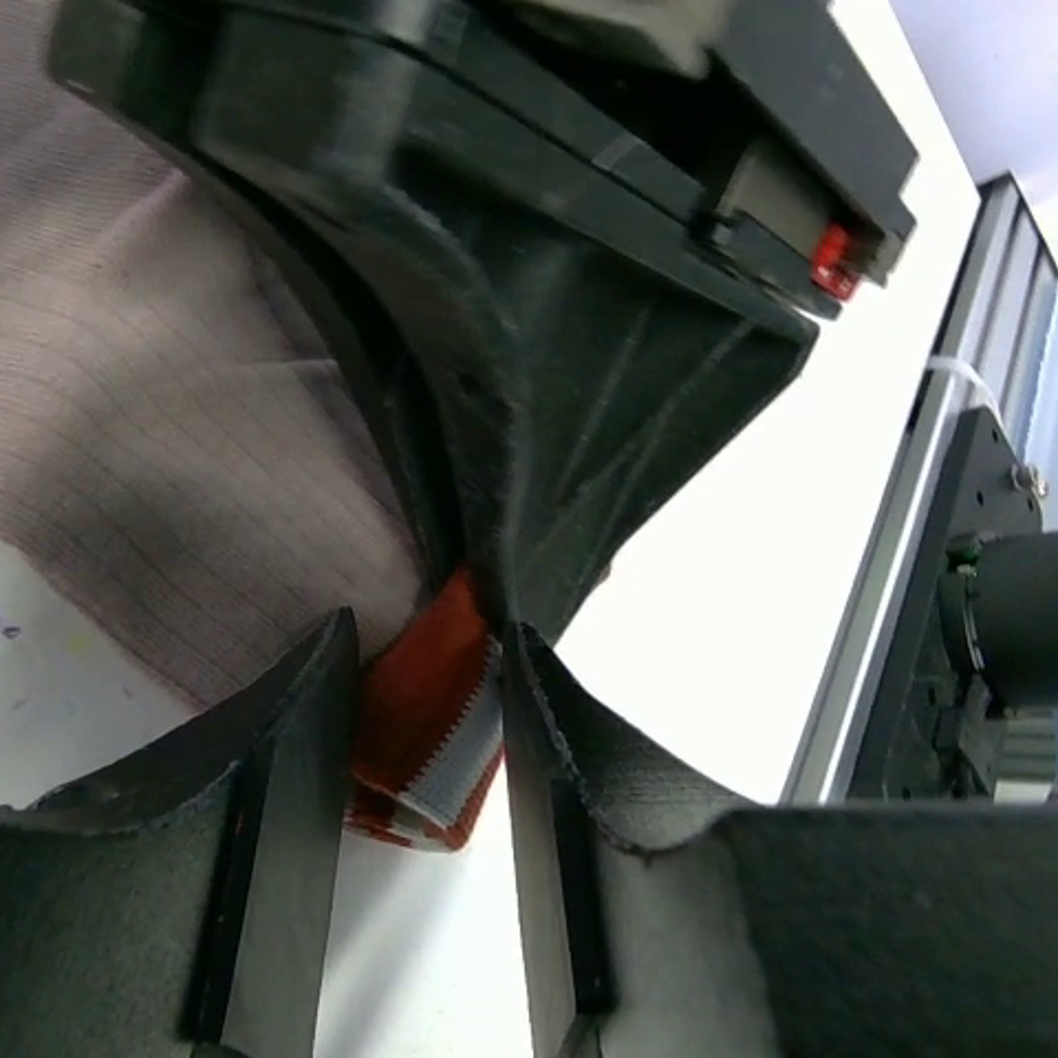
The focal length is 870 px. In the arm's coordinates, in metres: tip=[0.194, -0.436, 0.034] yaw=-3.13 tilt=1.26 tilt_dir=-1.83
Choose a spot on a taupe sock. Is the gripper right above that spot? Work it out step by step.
Taupe sock: pixel (47, 397)
Where the gripper would land: (427, 636)
Gap right in the image ~ -0.063 m
Gap up in the image ~ 0.033 m
Image right, in the arm's axes = (cos(yaw), sin(yaw)) = (cos(-3.13), sin(-3.13)) = (-1.000, -0.012)
Image up, in the arm's axes = (-sin(yaw), cos(yaw)) = (0.012, -1.000)
Move = gap right * image right + gap up * image up = -0.063 * (-1.000, -0.012) + 0.033 * (0.012, -1.000) = (0.063, -0.032) m
Goal = tip + move = (0.194, -0.436) + (0.063, -0.032) = (0.257, -0.468) m
Length of the move = sqrt(0.063**2 + (-0.032)**2) = 0.071 m
Lined up (within 0.02 m)? 0.071 >= 0.02, so no
